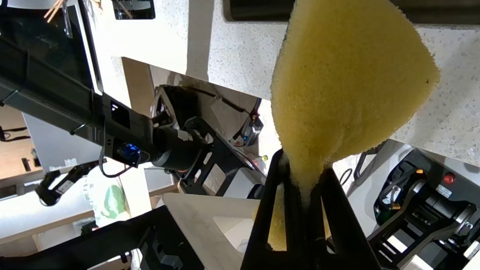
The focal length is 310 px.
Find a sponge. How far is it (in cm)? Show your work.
Pixel: (345, 78)
Endpoints: (274, 124), (404, 15)
Span in the image = √((404 - 274)² + (124 - 15)²) = 170 px
Physical span ≈ 5.2 cm
Depth = focal length · physical span / span in the image = 310 · 5.2 / 170 = 9.5 cm
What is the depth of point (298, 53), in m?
0.095
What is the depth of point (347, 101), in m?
0.096
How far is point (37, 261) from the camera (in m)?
0.256
